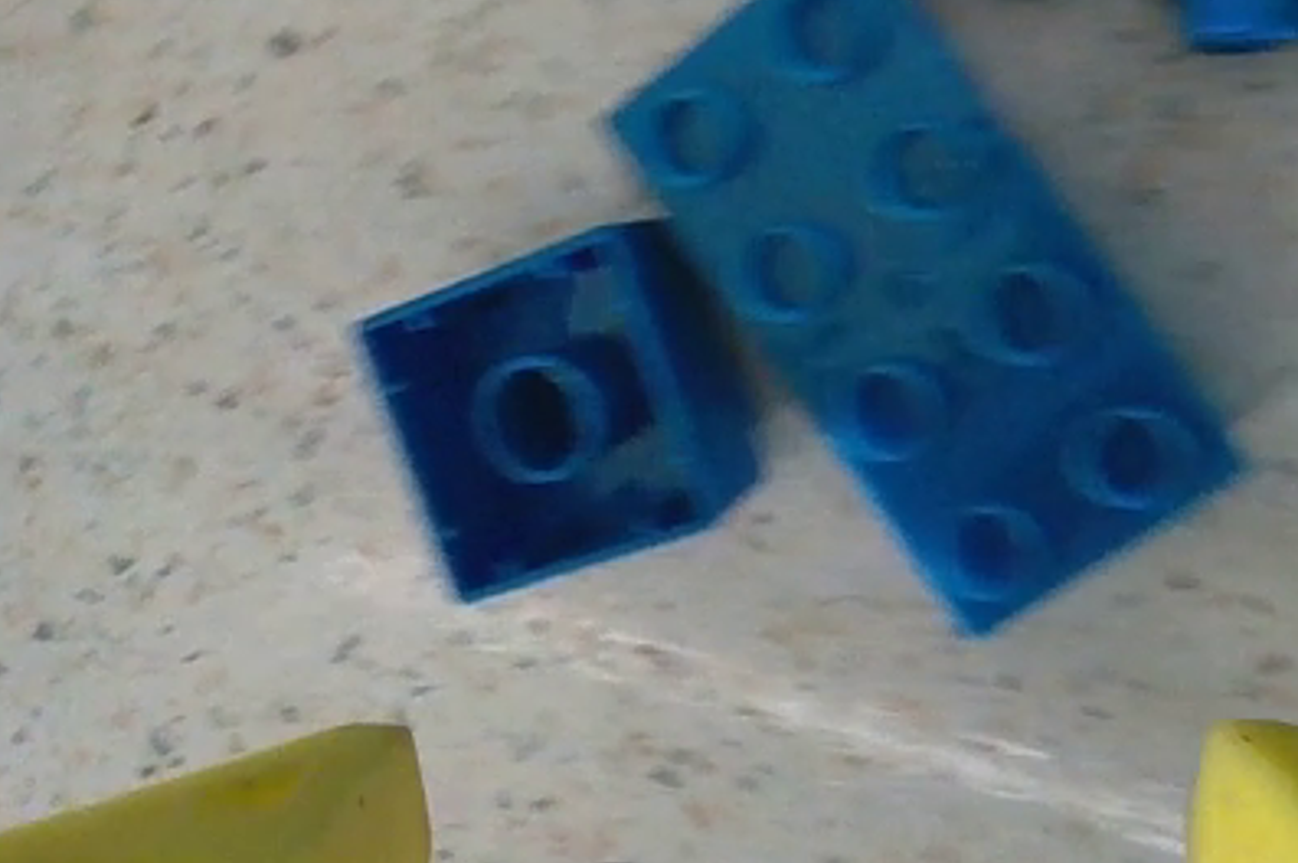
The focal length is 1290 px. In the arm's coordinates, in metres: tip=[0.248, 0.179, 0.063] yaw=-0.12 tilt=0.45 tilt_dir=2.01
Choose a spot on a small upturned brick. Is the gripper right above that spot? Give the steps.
Small upturned brick: pixel (554, 406)
Spot straight below the gripper: (920, 582)
Offset right in the picture ≈ -0.036 m
Offset up in the picture ≈ 0.022 m
Picture right, in the arm's axes = (cos(yaw), sin(yaw)) = (cos(-0.12), sin(-0.12)) = (0.993, -0.120)
Picture up, in the arm's axes = (-sin(yaw), cos(yaw)) = (0.120, 0.993)
Move = offset right * picture right + offset up * picture up = -0.036 * (0.993, -0.120) + 0.022 * (0.120, 0.993) = (-0.033, 0.026) m
Goal = tip + move = (0.248, 0.179) + (-0.033, 0.026) = (0.215, 0.205) m
Distance to move = sqrt((-0.033)^2 + 0.026^2) = 0.042 m
Lined up (within 0.02 m)? 0.042 >= 0.02, so no
